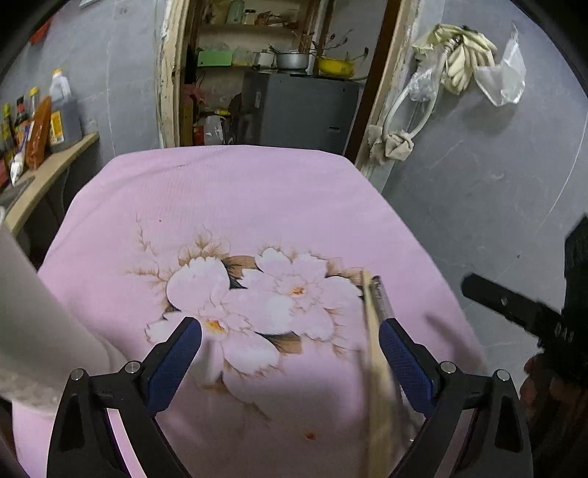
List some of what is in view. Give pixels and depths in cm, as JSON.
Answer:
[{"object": "pink flowered cloth", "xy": [257, 191], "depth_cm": 26.6}, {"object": "metal utensil", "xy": [382, 298], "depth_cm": 18.4}]

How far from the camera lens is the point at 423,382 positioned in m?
0.062

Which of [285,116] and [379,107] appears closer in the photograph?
[379,107]

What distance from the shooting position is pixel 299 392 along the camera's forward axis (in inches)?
4.88

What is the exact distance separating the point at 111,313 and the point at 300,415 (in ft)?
0.515

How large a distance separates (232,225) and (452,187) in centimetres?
69.6

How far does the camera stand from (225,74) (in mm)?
1301

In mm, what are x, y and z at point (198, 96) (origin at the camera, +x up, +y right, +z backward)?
(1114, -640, -1196)

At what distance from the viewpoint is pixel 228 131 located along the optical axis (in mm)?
1387

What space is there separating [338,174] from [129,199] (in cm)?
30.8

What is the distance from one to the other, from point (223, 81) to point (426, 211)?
1.715 meters

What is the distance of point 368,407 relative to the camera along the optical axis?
0.120m

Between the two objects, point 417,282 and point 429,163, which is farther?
point 429,163

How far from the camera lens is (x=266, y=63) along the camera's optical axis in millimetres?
1238

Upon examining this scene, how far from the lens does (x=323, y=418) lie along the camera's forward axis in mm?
113

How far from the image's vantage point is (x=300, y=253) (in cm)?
21.2

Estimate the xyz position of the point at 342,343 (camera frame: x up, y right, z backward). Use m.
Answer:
(-0.064, 0.038, -0.154)
